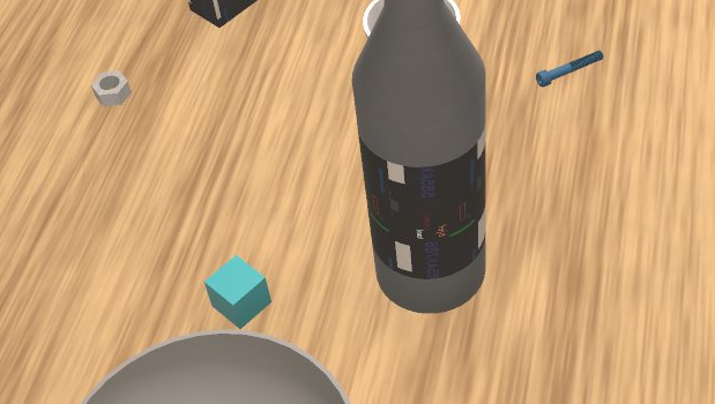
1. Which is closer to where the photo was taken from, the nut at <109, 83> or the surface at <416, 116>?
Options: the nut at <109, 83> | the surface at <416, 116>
the surface at <416, 116>
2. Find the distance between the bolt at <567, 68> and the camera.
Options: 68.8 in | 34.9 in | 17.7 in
34.9 in
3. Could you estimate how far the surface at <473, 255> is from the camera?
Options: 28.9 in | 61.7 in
28.9 in
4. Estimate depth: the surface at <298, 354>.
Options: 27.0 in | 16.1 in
27.0 in
